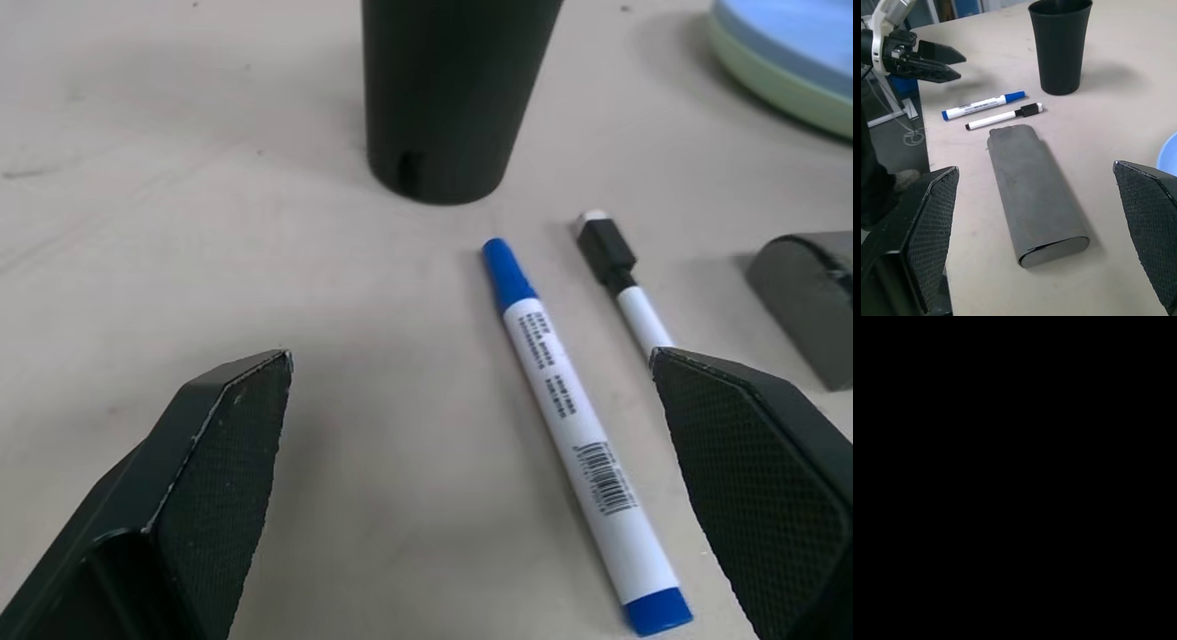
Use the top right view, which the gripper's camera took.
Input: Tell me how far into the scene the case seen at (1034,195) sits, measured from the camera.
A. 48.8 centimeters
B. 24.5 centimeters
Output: B
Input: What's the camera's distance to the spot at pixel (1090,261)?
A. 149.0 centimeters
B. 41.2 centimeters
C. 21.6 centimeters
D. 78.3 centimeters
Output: C
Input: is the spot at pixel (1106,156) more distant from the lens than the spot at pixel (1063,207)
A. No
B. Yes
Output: B
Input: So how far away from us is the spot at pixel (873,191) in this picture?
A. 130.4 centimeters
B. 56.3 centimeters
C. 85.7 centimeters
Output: C
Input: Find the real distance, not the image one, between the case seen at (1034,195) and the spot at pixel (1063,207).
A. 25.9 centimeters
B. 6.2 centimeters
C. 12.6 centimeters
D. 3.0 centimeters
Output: D
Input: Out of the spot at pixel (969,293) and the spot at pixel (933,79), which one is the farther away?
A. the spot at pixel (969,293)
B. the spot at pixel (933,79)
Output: B
